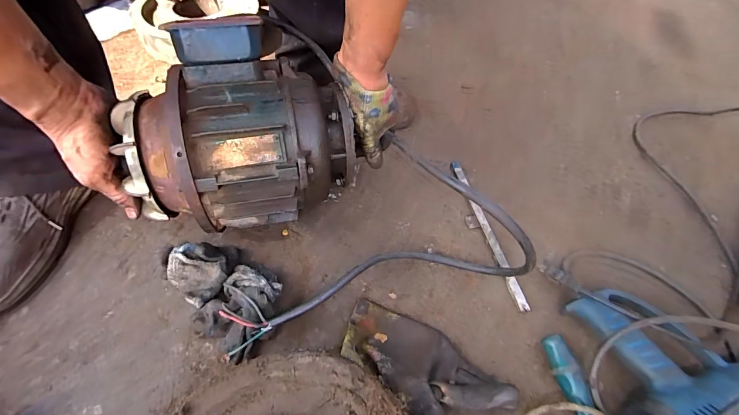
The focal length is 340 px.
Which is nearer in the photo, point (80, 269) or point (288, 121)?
point (288, 121)

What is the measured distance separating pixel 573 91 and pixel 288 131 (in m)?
0.647

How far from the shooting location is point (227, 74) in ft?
1.185

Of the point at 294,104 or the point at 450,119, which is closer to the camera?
the point at 294,104

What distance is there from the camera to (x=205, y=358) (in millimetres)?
390

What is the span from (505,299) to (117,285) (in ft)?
1.635

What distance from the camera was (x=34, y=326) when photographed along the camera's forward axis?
0.395 metres

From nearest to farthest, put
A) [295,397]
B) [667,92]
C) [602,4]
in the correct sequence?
[295,397], [667,92], [602,4]

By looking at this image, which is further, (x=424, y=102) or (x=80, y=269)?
(x=424, y=102)

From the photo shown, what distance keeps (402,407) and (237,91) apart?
0.351 meters

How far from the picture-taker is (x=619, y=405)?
37.7cm

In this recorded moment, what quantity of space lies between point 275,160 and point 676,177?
0.668 m

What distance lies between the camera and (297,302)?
0.431 meters

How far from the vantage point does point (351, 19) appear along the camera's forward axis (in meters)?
0.365

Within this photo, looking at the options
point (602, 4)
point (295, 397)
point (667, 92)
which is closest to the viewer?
point (295, 397)

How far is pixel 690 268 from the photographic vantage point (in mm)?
480

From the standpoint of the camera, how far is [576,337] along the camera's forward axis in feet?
1.408

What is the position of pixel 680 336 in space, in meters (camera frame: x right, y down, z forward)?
(0.355, 0.147, 0.391)

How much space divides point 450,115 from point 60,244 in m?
0.645

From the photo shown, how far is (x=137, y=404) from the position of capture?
361 mm

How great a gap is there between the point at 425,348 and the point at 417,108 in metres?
0.453

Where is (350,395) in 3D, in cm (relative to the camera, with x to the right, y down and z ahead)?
(-1.7, 16.9, 30.8)

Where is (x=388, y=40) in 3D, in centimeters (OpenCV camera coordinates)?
(2.1, -18.1, 37.1)
